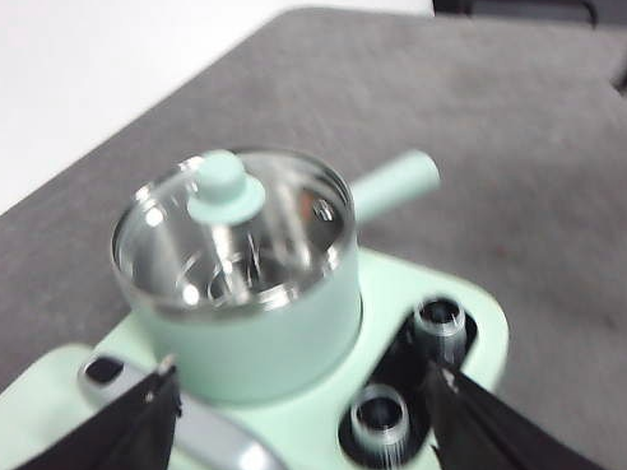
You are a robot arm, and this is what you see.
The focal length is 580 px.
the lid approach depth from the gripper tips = 24.3 centimetres
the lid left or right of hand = left
